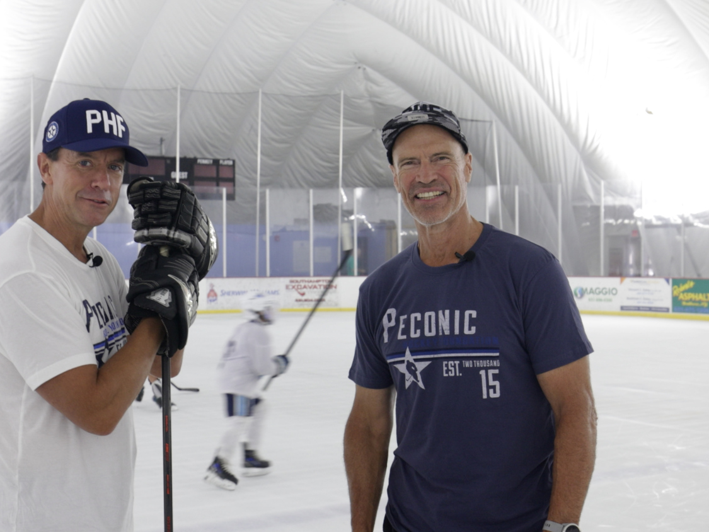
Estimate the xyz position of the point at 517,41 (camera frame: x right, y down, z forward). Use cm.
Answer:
(458, -634, 2381)

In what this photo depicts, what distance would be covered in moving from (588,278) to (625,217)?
1975mm

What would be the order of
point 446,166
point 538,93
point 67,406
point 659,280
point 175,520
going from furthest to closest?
point 538,93
point 659,280
point 175,520
point 446,166
point 67,406

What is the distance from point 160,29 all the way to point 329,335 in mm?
13236

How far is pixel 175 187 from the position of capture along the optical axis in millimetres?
1971

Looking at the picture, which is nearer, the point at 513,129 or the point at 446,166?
the point at 446,166

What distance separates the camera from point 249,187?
23.9 m

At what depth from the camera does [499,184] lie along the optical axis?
26061mm

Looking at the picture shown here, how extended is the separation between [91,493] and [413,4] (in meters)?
24.4

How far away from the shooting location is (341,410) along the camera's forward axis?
25.9 feet

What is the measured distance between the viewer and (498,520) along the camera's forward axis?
6.02 ft

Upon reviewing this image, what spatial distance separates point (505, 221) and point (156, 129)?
11.0m

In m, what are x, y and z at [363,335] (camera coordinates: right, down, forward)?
(0.02, 0.18, 2.13)

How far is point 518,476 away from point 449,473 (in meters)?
0.15

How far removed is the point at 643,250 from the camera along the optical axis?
2223 centimetres

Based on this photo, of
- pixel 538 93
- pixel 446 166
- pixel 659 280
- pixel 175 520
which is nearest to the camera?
pixel 446 166

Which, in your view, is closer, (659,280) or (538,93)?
(659,280)

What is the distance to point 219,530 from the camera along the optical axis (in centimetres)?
434

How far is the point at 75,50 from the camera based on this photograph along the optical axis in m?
22.9

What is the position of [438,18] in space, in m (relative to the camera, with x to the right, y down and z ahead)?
(2.51, -7.38, 25.09)

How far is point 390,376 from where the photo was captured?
7.00 feet

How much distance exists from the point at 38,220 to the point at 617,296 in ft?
70.0
